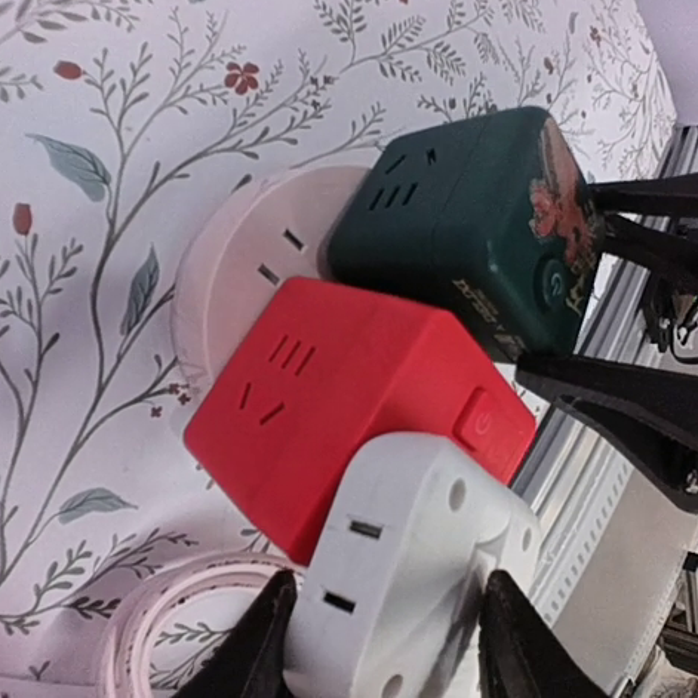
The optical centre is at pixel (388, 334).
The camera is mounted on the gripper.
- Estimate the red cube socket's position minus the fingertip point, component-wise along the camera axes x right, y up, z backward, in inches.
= (-0.4, 1.8, -0.5)
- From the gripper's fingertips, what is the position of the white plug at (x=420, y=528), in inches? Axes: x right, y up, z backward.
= (0.2, 0.9, 0.7)
